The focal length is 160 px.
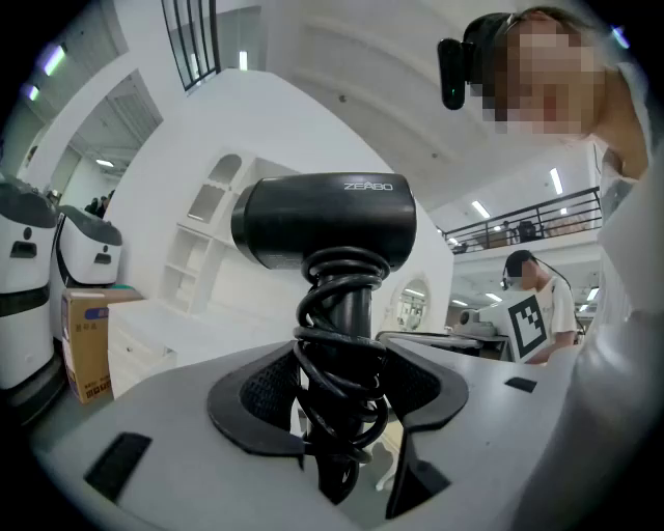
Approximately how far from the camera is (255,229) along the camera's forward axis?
3.92 inches

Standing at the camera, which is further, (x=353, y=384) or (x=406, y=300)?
(x=406, y=300)

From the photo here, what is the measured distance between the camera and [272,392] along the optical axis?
0.068 metres

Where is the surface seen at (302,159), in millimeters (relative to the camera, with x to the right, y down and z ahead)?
(-273, -873, 1138)

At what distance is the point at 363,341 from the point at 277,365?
5.0cm

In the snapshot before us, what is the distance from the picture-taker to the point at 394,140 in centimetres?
335.8

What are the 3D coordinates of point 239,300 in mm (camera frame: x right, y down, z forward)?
(-704, 260, 1027)

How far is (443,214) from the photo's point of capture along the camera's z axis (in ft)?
14.611

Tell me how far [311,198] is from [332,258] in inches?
1.67

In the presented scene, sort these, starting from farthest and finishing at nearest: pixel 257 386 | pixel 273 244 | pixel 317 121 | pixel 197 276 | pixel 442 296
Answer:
pixel 442 296 > pixel 317 121 > pixel 197 276 > pixel 273 244 > pixel 257 386

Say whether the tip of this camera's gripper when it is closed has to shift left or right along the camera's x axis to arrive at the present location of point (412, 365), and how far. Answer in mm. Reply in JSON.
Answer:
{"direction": "right", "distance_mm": 32}

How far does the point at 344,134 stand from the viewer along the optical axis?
1392mm

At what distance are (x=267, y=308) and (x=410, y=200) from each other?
119.8 centimetres

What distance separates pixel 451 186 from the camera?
379.8 centimetres

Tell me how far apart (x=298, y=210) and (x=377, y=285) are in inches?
2.79

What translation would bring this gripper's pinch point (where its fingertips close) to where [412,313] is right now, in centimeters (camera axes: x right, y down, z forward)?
(78.6, 45.4, 137.8)

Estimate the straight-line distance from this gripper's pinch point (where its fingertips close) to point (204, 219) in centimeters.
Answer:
111.1

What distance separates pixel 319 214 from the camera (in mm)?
96

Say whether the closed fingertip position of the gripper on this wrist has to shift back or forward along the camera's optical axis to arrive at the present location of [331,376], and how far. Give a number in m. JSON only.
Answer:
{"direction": "back", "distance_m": 0.030}

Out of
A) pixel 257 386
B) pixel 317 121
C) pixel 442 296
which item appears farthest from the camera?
pixel 442 296

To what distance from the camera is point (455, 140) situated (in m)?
2.906

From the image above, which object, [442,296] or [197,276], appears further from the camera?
[442,296]

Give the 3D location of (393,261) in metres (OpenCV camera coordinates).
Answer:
(0.040, -0.002, 0.104)

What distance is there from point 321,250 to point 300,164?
1.331m

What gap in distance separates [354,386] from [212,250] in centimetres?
109.8

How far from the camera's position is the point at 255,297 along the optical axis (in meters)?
1.069

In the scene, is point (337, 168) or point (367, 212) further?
point (337, 168)
